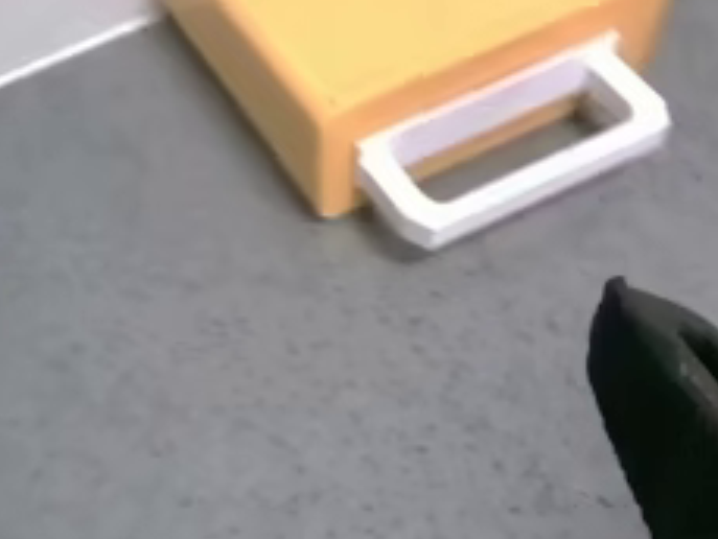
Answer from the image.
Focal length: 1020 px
**Is the spot at (x=565, y=434) nearer to the point the photo was taken from than the spot at (x=681, y=340)? Answer yes or no.**
No.

**Estimate how far the spot at (x=453, y=280) lies from the spot at (x=36, y=459) in the physical scene. (in m)**
0.224 metres.

**Looking at this photo, what's the depth of the spot at (x=36, y=459)? (in m)**
0.456 metres.

**Camera-to-spot at (x=453, y=280) range? (in m)**
0.526 metres.

**I'm wondering how far the spot at (x=496, y=299) is from the spot at (x=565, y=434). (in m)**
0.078 metres.

**Let me know the depth of the spot at (x=340, y=29). (in m)**
0.527 metres.

